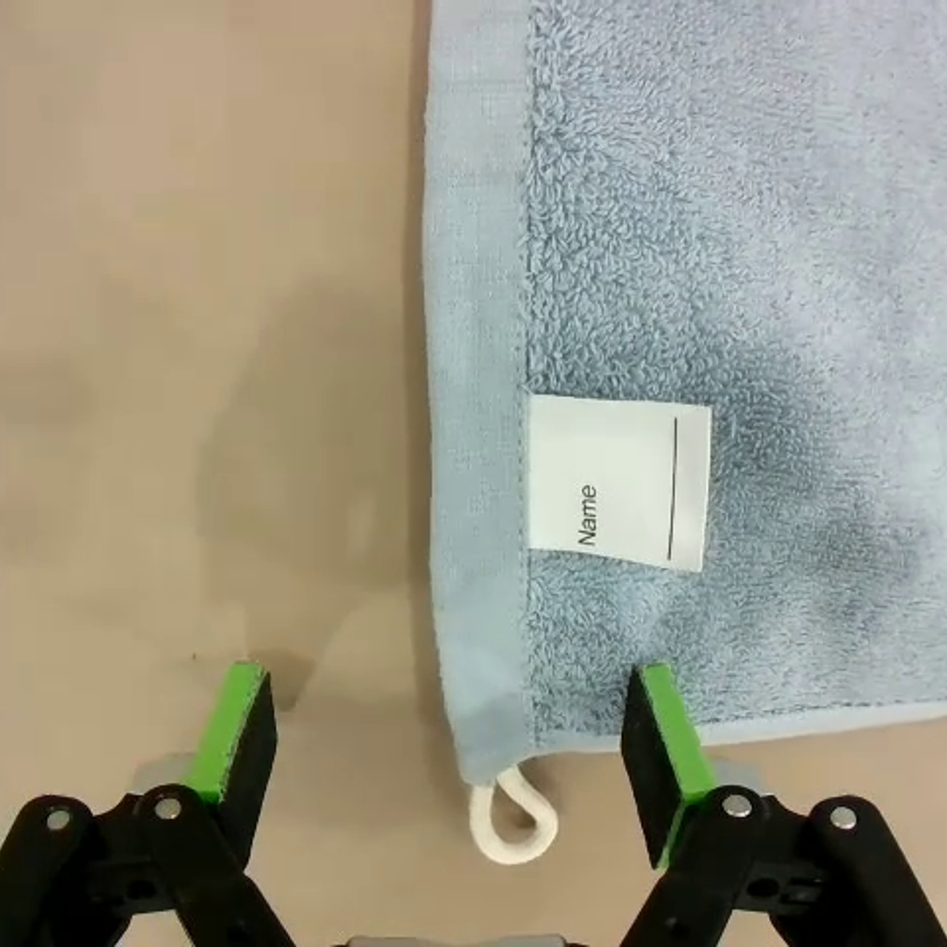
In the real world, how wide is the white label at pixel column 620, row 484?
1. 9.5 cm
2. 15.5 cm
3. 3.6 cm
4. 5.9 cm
3.

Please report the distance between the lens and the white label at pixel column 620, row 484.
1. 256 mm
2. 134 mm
2.

